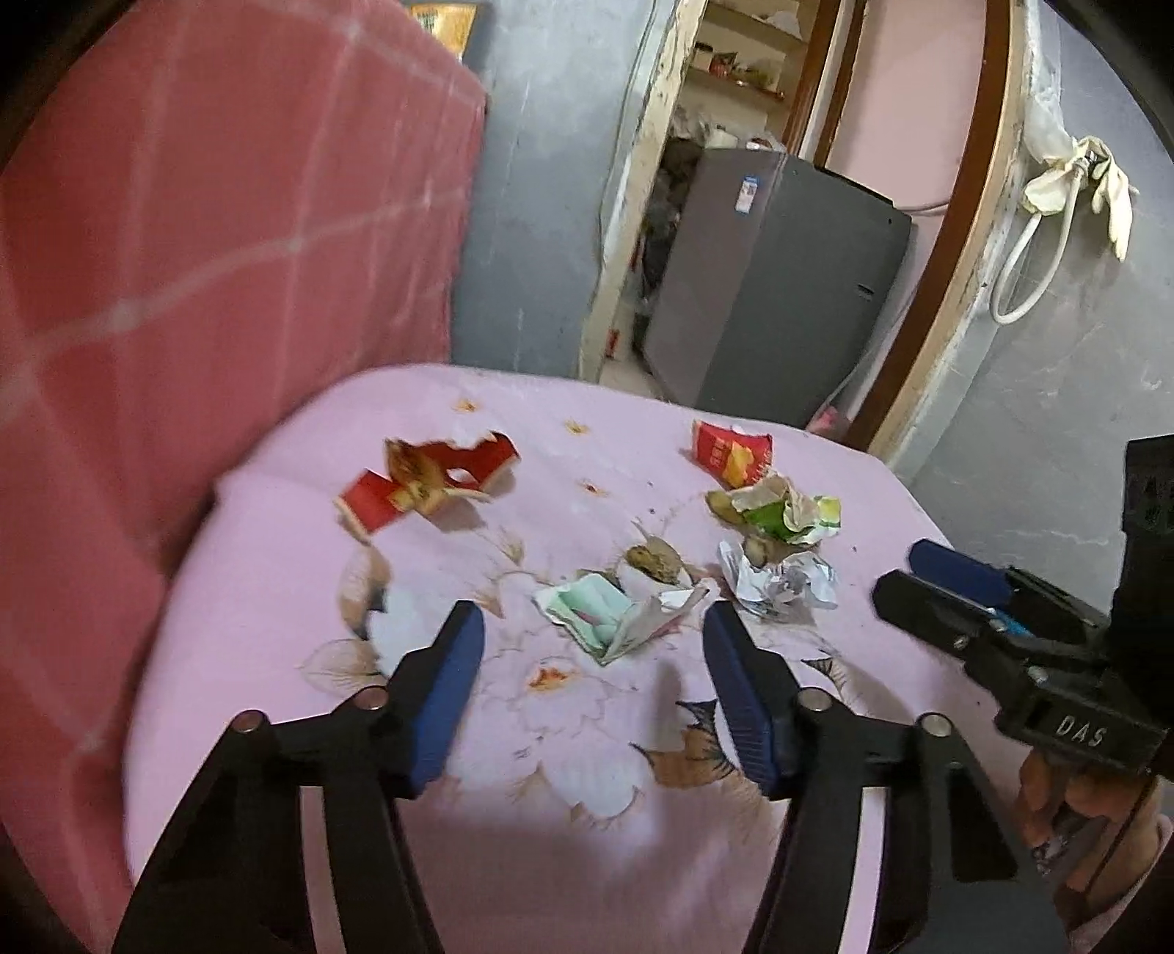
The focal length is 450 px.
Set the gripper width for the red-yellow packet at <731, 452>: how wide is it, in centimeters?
It measures about 3.3cm.
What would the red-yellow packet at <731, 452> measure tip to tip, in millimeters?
Estimated 46mm.
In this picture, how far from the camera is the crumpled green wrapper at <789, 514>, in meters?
I'd say 0.195m.
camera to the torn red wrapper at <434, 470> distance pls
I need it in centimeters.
About 17.1cm from the camera.
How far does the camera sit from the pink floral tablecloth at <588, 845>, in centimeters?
The depth is 9.1cm.
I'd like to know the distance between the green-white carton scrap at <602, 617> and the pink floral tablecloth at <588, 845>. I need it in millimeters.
Close to 79mm.
